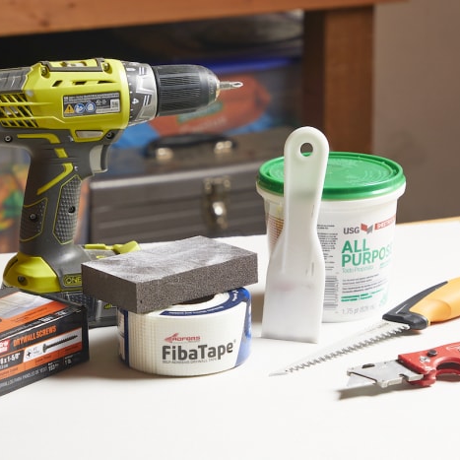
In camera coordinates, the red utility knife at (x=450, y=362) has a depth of 1.2 m.
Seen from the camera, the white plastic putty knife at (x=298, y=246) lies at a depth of 1.2 m.
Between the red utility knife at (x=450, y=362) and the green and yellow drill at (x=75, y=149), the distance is 0.4 m.
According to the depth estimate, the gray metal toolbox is 2.1 m from the camera.
